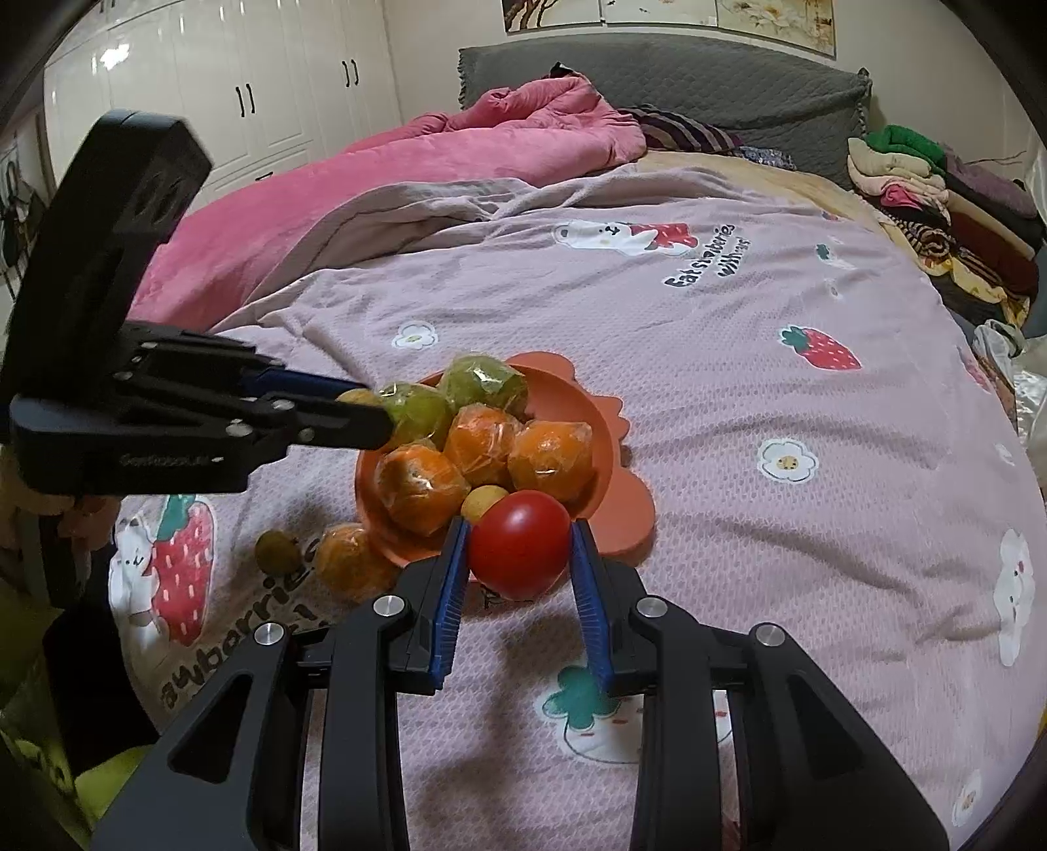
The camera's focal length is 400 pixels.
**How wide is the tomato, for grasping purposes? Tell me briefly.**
Measured across, the tomato comes to 2.9 centimetres.

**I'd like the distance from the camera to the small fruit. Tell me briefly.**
The camera sees the small fruit at a depth of 17.6 centimetres.

